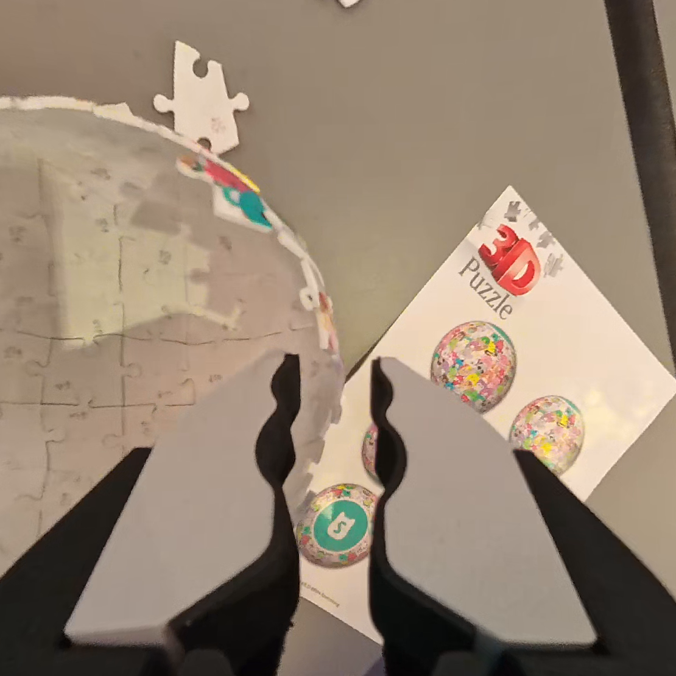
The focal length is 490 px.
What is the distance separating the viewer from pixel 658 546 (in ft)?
0.90

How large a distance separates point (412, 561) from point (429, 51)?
209 millimetres

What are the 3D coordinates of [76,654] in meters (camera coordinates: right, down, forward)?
(-0.032, 0.039, 0.055)

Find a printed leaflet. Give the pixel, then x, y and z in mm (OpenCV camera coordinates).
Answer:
(543, 354), at (102, 12, 244)

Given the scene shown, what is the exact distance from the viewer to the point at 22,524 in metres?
0.14

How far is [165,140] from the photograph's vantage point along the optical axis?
11.9 centimetres

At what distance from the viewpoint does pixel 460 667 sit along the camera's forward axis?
0.05 m

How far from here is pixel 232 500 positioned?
0.257 ft

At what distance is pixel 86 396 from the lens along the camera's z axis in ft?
0.58

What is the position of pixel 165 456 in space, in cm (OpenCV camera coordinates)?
(-3.2, 2.3, 8.8)

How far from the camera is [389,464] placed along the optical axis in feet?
0.31

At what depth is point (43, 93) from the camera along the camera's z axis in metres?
0.19
